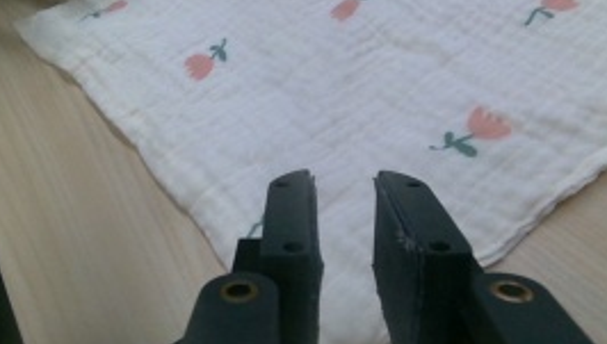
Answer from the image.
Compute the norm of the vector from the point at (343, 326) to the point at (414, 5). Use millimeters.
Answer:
159 mm
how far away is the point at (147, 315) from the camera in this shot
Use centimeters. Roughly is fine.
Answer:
16 cm
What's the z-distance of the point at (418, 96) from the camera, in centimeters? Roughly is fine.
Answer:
20 cm
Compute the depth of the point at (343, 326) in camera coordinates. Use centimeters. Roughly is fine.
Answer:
15 cm
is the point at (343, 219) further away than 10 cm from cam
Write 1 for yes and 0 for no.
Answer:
1
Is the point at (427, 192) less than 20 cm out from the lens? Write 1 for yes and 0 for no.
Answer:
1
